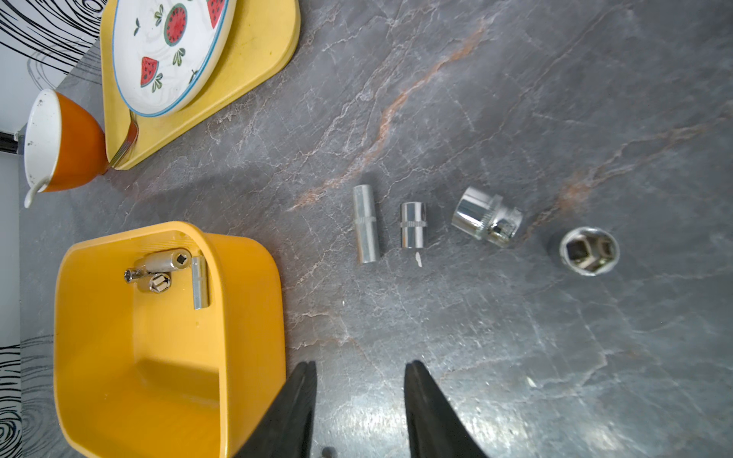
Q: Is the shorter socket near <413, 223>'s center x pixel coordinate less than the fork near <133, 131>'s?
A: no
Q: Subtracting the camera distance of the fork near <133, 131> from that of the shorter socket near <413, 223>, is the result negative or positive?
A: negative
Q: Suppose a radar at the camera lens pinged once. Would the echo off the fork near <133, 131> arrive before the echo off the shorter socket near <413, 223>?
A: no
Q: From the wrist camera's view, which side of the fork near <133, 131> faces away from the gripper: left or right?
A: left
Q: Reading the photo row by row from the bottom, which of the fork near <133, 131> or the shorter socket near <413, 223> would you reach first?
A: the shorter socket
